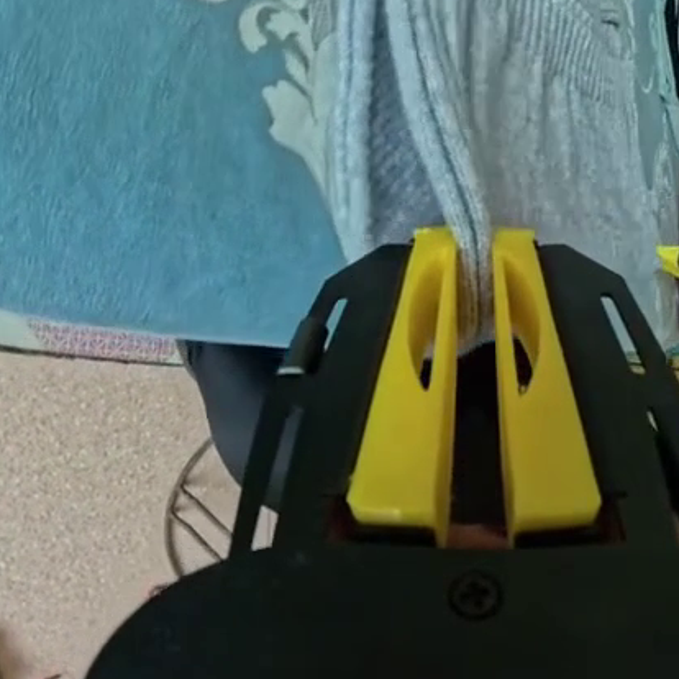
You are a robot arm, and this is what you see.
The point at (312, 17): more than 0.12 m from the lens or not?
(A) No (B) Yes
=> B
